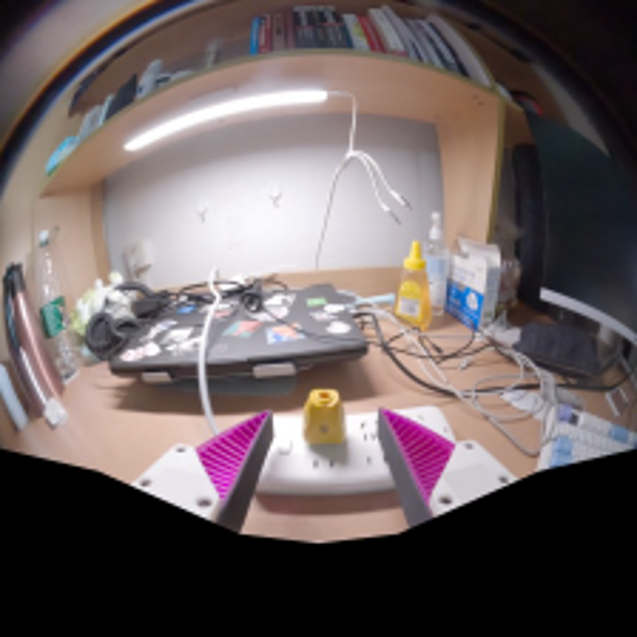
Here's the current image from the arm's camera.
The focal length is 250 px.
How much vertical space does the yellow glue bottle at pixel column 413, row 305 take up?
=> It stands 117 mm high.
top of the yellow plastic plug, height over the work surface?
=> It reaches 75 mm.
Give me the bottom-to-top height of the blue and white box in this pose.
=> It's 142 mm tall.
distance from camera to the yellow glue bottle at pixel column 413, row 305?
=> 397 mm.
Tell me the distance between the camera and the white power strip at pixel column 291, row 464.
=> About 166 mm from the camera.
